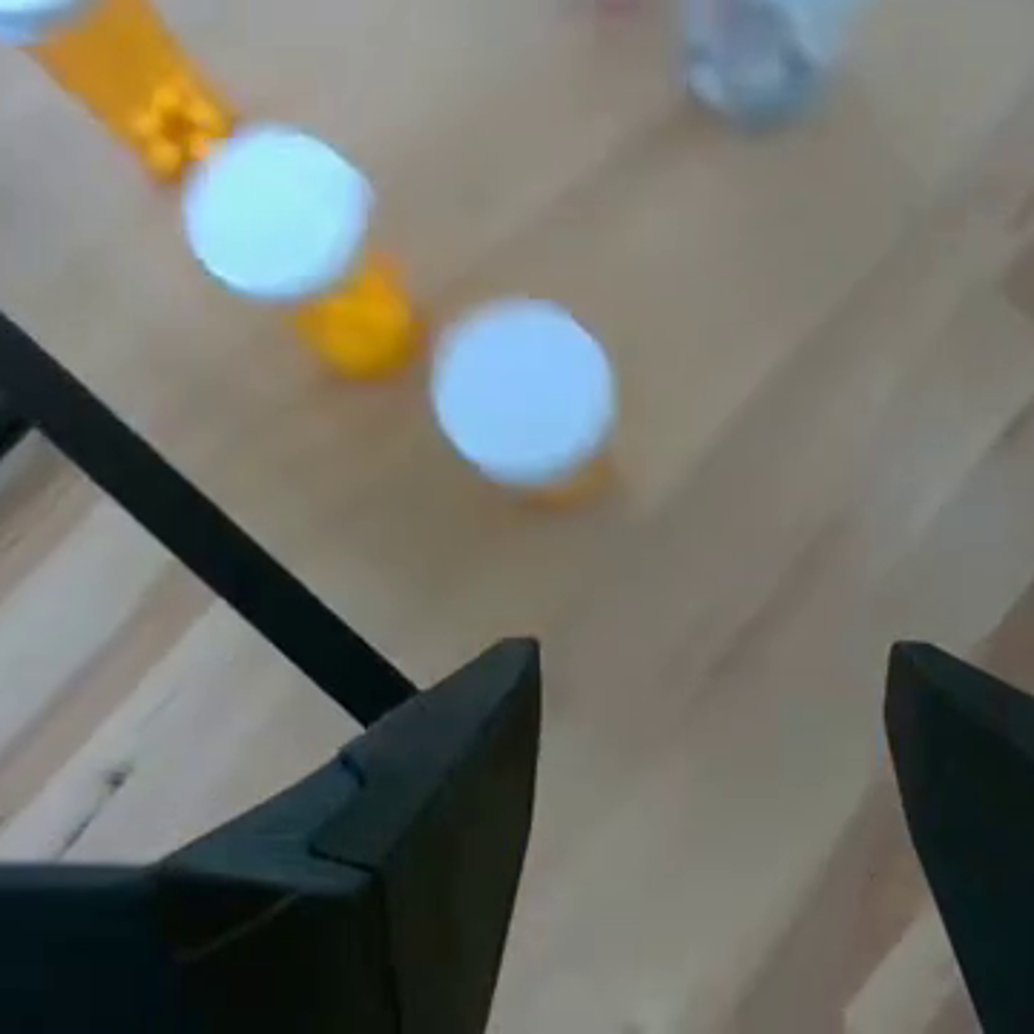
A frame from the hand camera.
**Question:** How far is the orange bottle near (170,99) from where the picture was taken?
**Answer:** About 185 millimetres

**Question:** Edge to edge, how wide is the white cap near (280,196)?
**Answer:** About 27 millimetres

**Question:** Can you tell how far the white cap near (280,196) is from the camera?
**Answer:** About 142 millimetres

